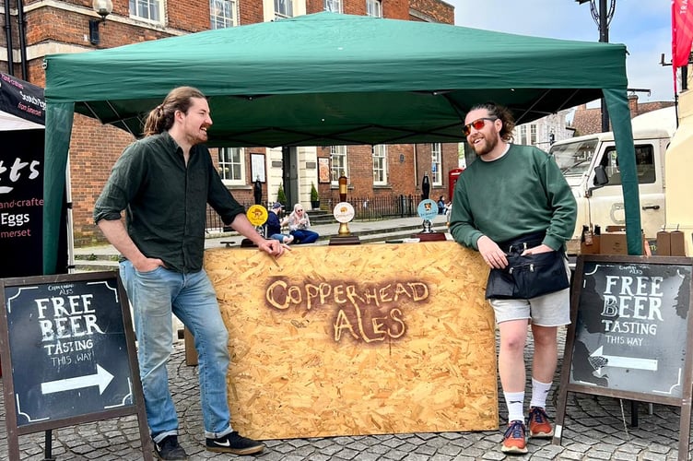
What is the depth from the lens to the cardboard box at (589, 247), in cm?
453.9
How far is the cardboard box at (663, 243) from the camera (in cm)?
468.0
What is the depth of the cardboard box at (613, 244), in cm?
452.7
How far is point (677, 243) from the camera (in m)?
4.629
